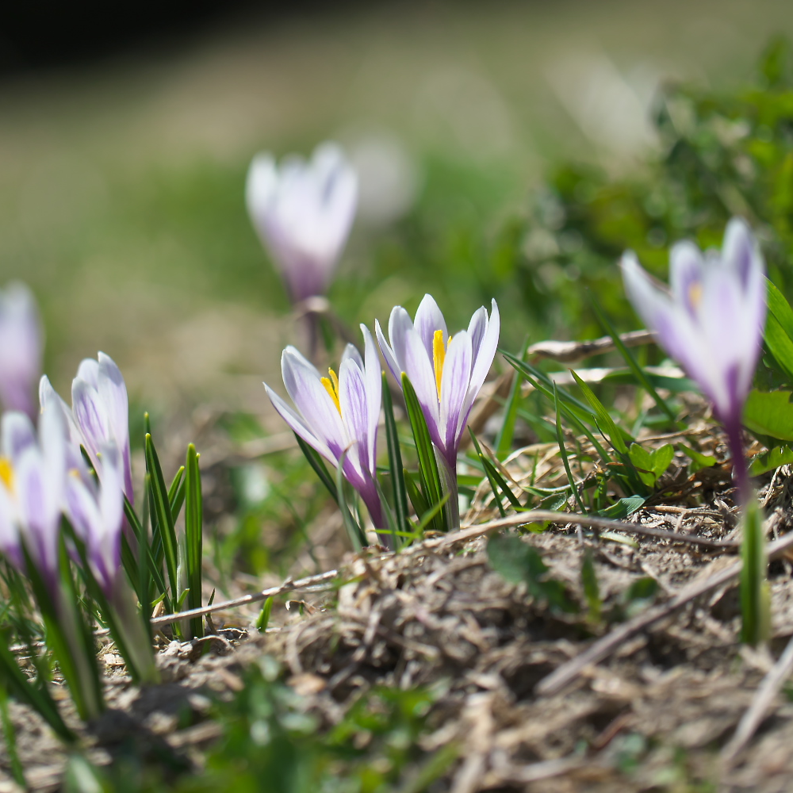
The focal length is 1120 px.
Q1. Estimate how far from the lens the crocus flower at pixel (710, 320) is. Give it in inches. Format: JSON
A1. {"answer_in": 9.8}

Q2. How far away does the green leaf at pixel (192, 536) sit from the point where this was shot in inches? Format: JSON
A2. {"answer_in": 12.3}

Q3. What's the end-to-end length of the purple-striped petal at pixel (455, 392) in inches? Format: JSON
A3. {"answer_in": 1.4}

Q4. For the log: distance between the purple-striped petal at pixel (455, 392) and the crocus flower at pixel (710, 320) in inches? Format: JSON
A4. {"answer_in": 3.0}

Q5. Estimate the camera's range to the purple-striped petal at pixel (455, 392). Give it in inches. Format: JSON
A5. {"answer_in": 11.9}

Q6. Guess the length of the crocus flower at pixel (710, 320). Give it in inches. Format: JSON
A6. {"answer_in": 2.3}

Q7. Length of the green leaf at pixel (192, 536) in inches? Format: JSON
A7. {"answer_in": 2.1}

